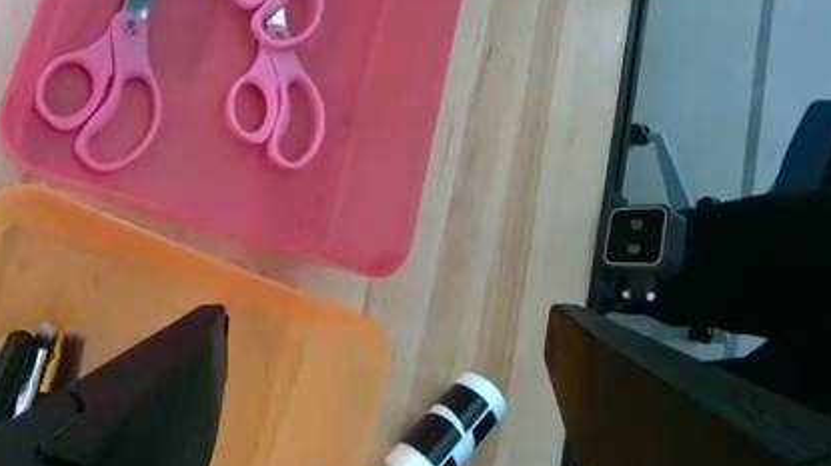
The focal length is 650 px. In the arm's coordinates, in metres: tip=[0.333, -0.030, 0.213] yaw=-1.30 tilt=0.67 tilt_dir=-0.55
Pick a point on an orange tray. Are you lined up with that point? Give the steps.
Orange tray: at (285, 381)
Spot straight below the gripper: (113, 294)
Offset right in the image ≈ 0.091 m
Offset up in the image ≈ -0.047 m
Image right, in the arm's axes = (cos(yaw), sin(yaw)) = (cos(-1.30), sin(-1.30)) = (0.267, -0.964)
Image up, in the arm's axes = (-sin(yaw), cos(yaw)) = (0.964, 0.267)
Move = offset right * image right + offset up * image up = 0.091 * (0.267, -0.964) + (-0.047) * (0.964, 0.267) = (-0.021, -0.100) m
New position = tip + move = (0.333, -0.030) + (-0.021, -0.100) = (0.312, -0.130) m
Length of the move = sqrt((-0.021)^2 + (-0.100)^2) = 0.102 m
Lined up (within 0.02 m)? 0.102 >= 0.02, so no
